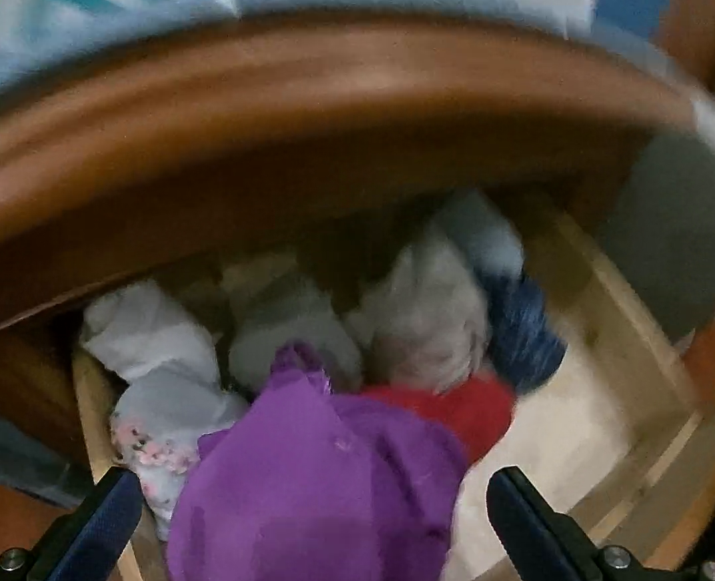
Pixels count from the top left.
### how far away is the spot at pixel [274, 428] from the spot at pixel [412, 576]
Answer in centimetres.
8.5 centimetres

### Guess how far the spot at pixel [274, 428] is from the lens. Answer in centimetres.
15.7 centimetres

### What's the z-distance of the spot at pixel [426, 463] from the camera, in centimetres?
16.4 centimetres

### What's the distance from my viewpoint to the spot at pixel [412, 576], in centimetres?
13.6 centimetres

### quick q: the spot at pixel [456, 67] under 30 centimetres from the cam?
yep

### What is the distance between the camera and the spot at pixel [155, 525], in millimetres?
167 millimetres

